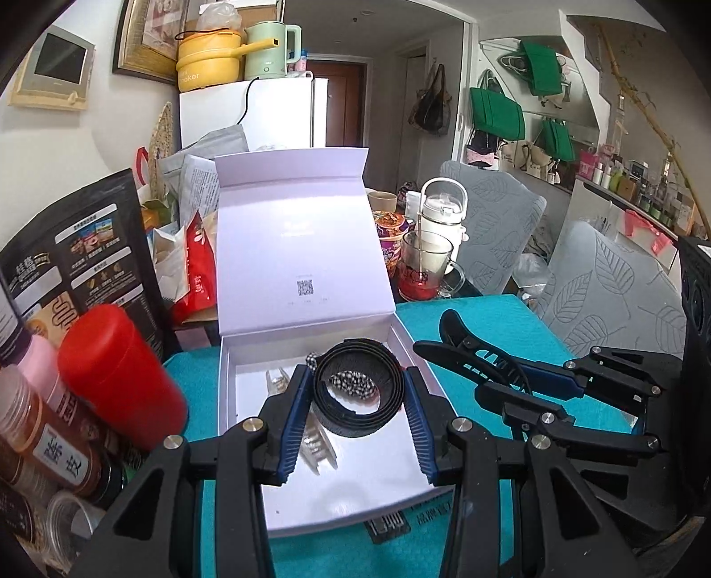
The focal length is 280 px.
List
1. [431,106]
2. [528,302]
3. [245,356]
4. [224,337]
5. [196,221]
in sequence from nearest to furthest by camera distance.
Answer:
[224,337] → [245,356] → [196,221] → [528,302] → [431,106]

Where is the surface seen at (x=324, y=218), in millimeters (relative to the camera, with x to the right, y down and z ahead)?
(-42, -98, 372)

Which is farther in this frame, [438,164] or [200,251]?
[438,164]

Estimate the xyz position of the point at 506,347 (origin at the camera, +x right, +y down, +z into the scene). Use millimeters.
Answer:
(235, 89, 374)

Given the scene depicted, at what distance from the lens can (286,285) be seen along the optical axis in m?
0.328

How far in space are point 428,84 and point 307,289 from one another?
2.352 m

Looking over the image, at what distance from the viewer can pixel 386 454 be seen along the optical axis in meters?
0.245

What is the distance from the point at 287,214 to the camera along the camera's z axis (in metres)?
0.361

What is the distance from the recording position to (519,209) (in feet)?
2.074

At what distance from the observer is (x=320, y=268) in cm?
34.5

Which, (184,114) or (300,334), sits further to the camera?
(184,114)

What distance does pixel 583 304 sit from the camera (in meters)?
0.424

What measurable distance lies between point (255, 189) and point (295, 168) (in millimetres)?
65

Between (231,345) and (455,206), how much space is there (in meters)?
0.454

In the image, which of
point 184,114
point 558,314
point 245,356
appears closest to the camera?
point 245,356

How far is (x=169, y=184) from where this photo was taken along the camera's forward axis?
0.430 metres

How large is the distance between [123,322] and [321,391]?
0.213m

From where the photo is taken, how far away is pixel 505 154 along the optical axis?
1672 mm

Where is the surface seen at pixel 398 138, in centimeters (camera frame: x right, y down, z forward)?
(47.4, -166.9, 267.7)

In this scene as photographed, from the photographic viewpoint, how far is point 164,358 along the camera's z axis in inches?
12.08

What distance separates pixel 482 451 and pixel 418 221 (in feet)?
1.584

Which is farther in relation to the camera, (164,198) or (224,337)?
(164,198)

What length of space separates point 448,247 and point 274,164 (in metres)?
0.304
